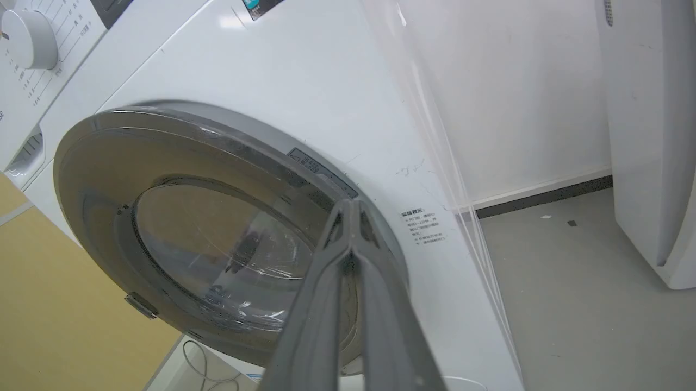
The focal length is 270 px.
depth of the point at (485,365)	40 centimeters
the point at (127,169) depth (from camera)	28 centimeters
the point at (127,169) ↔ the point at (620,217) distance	91 centimeters
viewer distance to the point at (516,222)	79 centimeters
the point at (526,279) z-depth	65 centimeters
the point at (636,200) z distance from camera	49 centimeters
